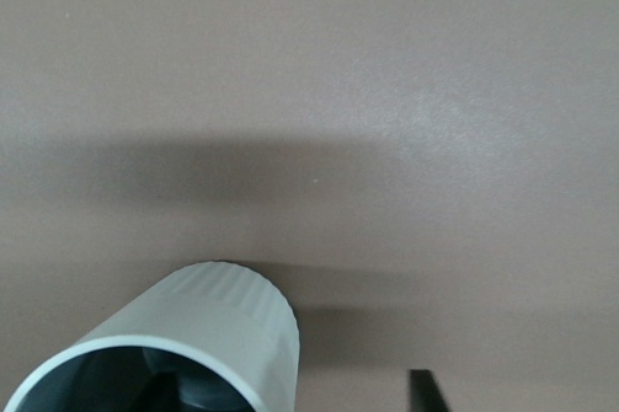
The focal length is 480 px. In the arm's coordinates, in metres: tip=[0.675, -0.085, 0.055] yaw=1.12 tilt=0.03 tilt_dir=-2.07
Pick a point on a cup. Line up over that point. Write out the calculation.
Cup: pixel (204, 328)
Going straight down, the gripper lands at: (294, 386)
Error right in the picture ≈ -0.026 m
Error up in the picture ≈ 0.026 m
Picture right, in the arm's axes = (cos(yaw), sin(yaw)) = (cos(1.12), sin(1.12)) = (0.436, 0.900)
Picture up, in the arm's axes = (-sin(yaw), cos(yaw)) = (-0.900, 0.436)
Move = error right × picture right + error up × picture up = -0.026 × (0.436, 0.900) + 0.026 × (-0.900, 0.436) = (-0.035, -0.012) m
Target = tip + move = (0.675, -0.085) + (-0.035, -0.012) = (0.640, -0.097) m
Distance to move = √((-0.035)² + (-0.012)²) = 0.037 m
Lined up before moving (within 0.02 m)? 0.037 ≥ 0.02, so no
